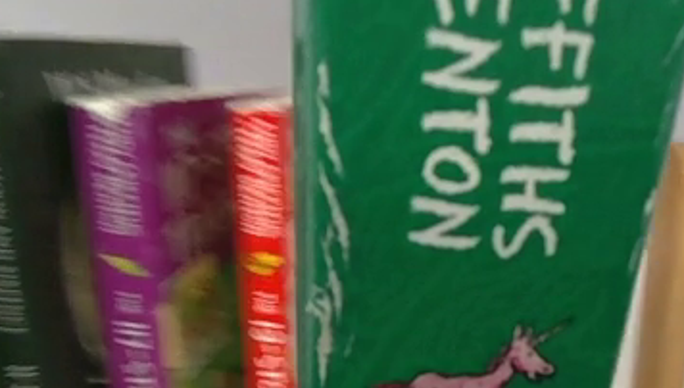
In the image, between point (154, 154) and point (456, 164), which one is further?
point (154, 154)

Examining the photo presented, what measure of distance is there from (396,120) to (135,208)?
0.246 meters

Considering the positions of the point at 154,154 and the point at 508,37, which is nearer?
the point at 508,37

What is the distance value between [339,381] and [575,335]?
1.8cm

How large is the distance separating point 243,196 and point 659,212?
0.503ft

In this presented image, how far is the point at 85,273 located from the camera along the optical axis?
11.58 inches

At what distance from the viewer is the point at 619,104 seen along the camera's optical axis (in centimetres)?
5.3

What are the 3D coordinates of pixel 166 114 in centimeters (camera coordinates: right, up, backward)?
(-5.9, 2.6, -29.5)

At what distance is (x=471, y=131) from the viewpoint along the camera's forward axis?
5.5 centimetres

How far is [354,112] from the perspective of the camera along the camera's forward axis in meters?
0.056

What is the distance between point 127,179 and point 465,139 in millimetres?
246

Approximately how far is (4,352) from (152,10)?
0.904 feet

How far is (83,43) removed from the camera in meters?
0.316

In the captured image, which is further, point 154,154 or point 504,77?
point 154,154

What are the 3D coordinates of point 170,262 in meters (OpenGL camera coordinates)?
(-0.059, -0.024, -0.295)

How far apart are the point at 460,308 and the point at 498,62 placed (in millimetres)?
18

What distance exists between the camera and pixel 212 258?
0.307 meters

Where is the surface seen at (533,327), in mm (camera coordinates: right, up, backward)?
(14, -10, -60)

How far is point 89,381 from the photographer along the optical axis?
29.4cm

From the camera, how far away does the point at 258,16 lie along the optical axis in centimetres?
49.5

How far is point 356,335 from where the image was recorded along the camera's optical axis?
62mm
